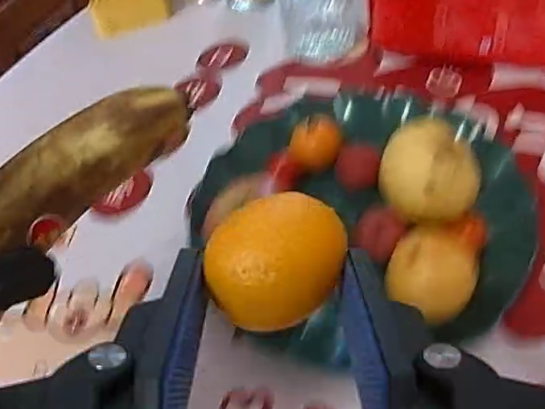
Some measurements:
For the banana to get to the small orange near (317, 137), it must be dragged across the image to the right.
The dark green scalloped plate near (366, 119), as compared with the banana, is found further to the right in the image.
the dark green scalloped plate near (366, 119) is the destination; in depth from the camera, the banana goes farther
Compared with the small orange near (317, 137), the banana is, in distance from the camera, closer.
